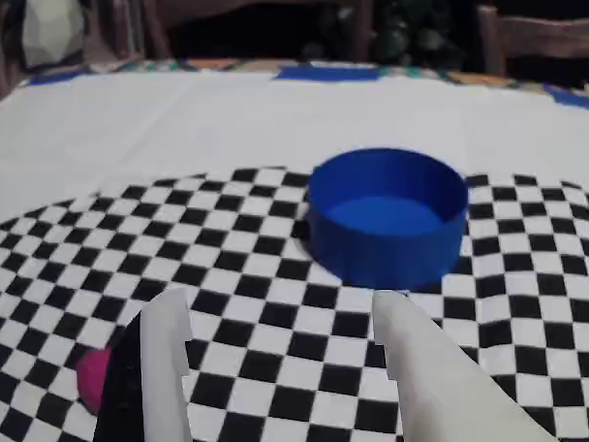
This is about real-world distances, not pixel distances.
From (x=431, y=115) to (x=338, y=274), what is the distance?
0.793 feet

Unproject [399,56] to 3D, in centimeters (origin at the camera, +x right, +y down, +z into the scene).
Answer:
(20.0, -31.7, 97.1)

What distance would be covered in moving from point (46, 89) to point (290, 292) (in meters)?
0.524

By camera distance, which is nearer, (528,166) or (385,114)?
(528,166)

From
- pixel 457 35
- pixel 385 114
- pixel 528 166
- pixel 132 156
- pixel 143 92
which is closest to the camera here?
pixel 528 166

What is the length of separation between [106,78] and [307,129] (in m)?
0.323

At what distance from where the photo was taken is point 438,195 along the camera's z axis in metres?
0.359

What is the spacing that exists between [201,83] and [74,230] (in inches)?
10.90

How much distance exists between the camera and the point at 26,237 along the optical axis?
359 millimetres

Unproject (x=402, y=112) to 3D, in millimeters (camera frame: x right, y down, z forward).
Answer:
(103, -104, 494)

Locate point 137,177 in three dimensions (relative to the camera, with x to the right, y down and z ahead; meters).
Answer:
(-0.131, -0.035, 0.421)

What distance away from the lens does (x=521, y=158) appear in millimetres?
414

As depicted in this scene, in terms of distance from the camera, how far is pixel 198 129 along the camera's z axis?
19.14 inches

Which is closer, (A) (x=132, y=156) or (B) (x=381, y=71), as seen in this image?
(A) (x=132, y=156)

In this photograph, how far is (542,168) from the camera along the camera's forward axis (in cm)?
40.1

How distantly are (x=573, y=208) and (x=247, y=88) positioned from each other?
1.183ft

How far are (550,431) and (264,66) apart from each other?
1.718ft

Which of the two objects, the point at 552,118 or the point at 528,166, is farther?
the point at 552,118

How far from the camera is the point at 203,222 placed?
0.367 metres

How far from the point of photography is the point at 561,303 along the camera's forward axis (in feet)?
0.907

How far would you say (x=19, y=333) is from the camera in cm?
27.9

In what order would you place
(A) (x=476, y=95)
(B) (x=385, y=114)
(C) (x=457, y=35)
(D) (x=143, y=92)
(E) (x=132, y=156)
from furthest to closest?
1. (C) (x=457, y=35)
2. (D) (x=143, y=92)
3. (A) (x=476, y=95)
4. (B) (x=385, y=114)
5. (E) (x=132, y=156)

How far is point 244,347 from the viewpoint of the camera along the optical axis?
271 mm
